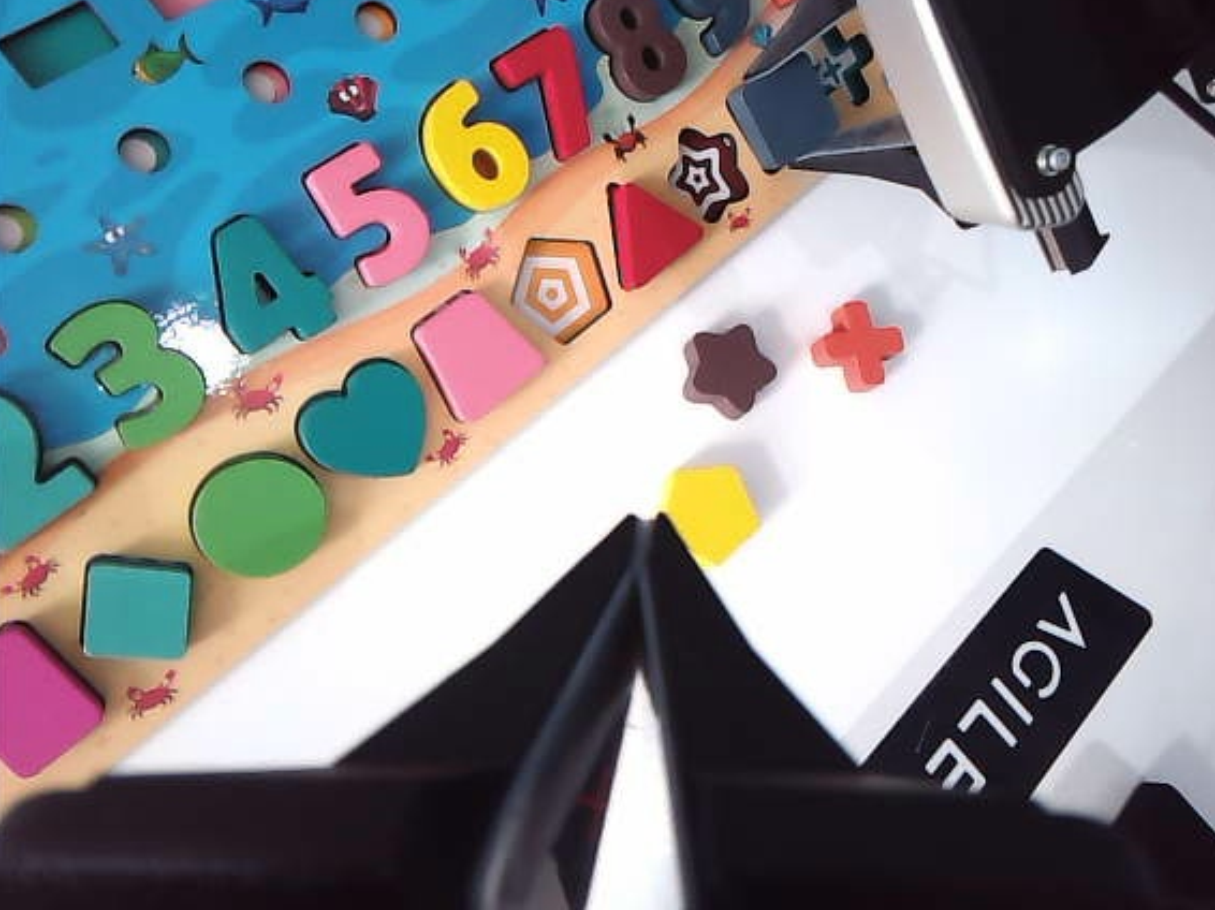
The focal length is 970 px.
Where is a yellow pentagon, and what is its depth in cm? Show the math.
Location: (711, 507)
Opposite edges: (683, 468), (740, 546)
Size in pixels = sqrt((740 - 683)^2 + (546 - 468)^2) = 97 px
Real size: about 3.0 cm
Depth = focal length * real size / size in pixels = 970 * 3.0 / 97 = 30.0 cm
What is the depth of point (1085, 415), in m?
0.393
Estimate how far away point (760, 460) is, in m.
0.330
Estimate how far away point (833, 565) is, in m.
0.335
